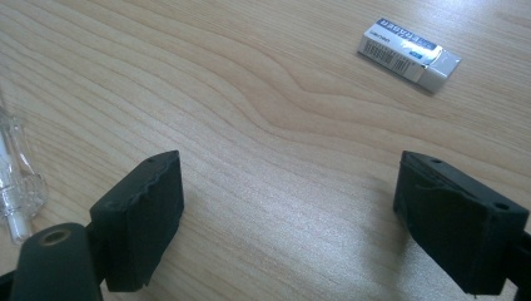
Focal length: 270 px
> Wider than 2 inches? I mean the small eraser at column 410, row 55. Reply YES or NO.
NO
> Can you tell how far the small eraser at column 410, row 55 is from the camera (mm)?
125
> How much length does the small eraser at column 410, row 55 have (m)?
0.042
